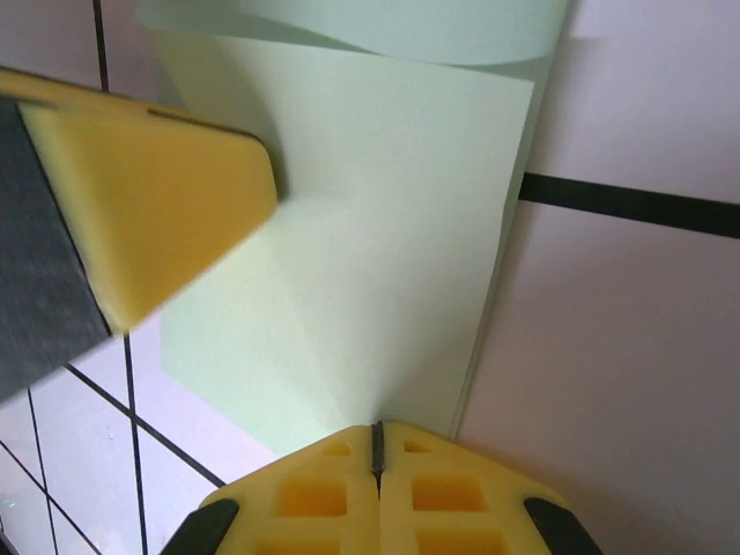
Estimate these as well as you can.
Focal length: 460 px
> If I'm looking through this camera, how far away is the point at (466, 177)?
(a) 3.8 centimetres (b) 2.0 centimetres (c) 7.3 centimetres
c
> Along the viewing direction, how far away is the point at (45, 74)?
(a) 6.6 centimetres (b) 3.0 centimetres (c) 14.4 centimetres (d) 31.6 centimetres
c
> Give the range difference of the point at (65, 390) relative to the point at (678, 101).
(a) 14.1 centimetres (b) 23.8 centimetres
a
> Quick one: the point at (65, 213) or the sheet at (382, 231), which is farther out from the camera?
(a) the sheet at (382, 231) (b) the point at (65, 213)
a
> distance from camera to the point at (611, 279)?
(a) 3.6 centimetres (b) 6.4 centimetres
b
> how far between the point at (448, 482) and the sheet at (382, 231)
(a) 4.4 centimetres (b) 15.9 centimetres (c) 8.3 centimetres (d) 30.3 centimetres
a
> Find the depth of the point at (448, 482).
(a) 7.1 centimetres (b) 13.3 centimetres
a
